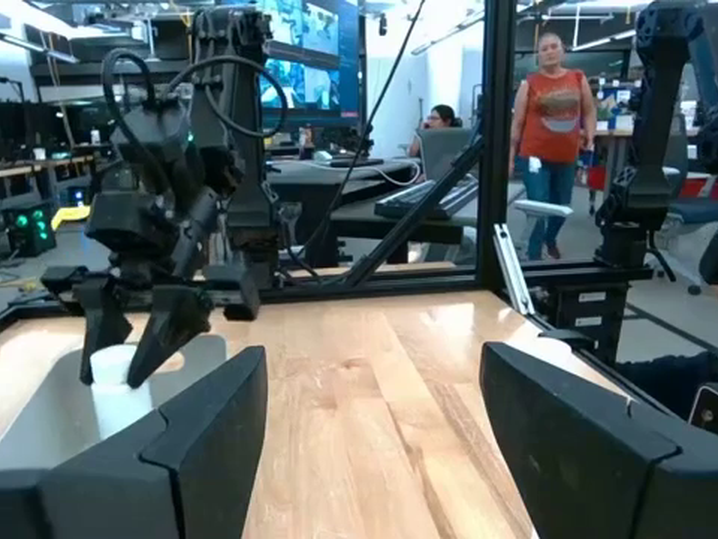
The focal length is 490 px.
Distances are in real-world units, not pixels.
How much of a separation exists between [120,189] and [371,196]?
91.0 centimetres

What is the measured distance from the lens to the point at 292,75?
132.1 centimetres

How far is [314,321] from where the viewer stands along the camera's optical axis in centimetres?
65.4

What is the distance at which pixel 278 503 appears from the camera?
1.104 feet

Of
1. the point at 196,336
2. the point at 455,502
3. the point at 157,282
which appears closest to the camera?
the point at 455,502

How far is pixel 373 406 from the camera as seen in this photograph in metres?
0.457

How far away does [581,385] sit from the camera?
8.2cm

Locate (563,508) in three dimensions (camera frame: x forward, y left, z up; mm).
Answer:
(78, -32, -38)

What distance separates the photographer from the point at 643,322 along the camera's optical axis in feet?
8.248

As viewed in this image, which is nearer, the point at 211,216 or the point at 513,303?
the point at 211,216

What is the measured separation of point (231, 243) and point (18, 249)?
400.4 centimetres

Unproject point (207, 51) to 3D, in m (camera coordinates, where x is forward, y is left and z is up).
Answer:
(0.539, 0.173, 0.247)

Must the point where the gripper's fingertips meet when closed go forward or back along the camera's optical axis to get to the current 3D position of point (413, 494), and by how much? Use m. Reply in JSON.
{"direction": "forward", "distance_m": 0.238}

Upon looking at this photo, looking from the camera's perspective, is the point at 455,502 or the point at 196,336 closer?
the point at 455,502

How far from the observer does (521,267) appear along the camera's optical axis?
0.792 metres

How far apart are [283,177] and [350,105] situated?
2.300 feet

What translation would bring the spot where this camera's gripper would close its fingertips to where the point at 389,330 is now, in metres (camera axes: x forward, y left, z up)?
(0.515, -0.035, -0.057)

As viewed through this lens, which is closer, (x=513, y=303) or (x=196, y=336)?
(x=196, y=336)

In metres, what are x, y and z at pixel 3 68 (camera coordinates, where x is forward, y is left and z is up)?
(4.216, 3.263, 1.851)

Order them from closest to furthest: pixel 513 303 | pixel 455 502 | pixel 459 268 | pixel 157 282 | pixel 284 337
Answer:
pixel 455 502, pixel 157 282, pixel 284 337, pixel 513 303, pixel 459 268

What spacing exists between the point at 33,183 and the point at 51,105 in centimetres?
78.0

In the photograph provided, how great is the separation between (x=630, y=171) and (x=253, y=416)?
789mm

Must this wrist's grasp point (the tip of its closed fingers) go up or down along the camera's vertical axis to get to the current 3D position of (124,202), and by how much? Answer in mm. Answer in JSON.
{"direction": "up", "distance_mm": 70}

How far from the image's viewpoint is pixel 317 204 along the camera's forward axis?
108.5 centimetres

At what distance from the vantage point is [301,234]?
1103 millimetres

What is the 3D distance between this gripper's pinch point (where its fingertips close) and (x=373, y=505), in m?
0.270

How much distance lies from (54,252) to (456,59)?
3.701 metres
